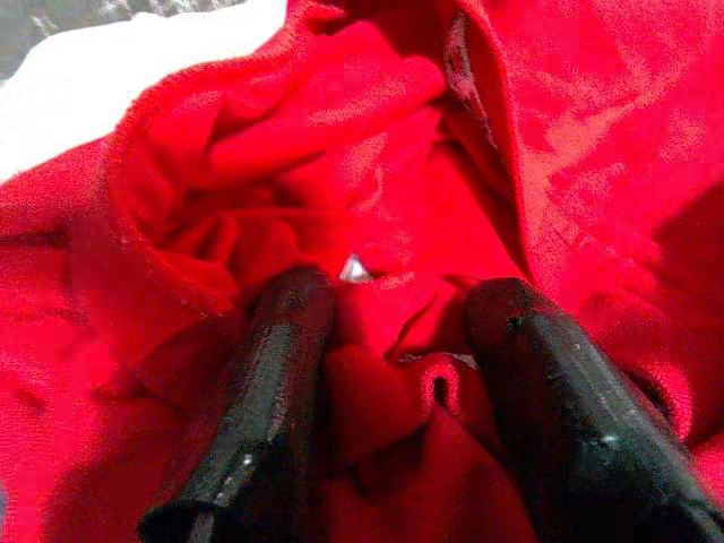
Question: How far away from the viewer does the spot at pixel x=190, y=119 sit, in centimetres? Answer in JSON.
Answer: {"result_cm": 8.5}

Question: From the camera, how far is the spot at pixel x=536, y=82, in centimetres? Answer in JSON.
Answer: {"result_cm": 11.2}

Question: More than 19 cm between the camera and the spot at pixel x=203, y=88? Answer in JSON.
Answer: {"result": false}

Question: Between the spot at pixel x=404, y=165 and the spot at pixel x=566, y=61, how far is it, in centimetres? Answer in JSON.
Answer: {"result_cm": 4.9}

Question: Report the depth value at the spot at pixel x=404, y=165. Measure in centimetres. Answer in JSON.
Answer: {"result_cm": 11.4}

